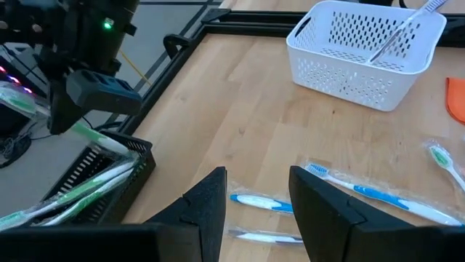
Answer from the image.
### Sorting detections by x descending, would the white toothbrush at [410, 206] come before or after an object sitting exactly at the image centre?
Before

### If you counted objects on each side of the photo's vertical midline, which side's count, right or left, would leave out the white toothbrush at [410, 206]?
Left

